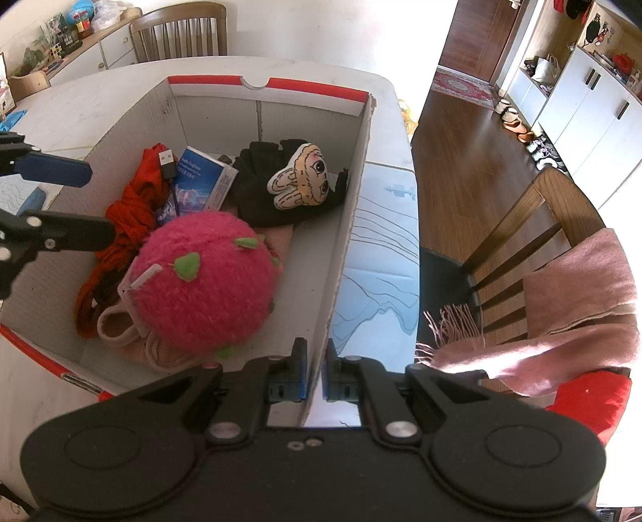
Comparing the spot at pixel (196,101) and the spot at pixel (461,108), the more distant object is the spot at pixel (461,108).
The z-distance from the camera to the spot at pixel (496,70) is 1.959 metres.
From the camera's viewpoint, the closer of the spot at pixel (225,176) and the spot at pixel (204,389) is the spot at pixel (204,389).
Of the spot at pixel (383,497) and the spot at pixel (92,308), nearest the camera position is the spot at pixel (383,497).
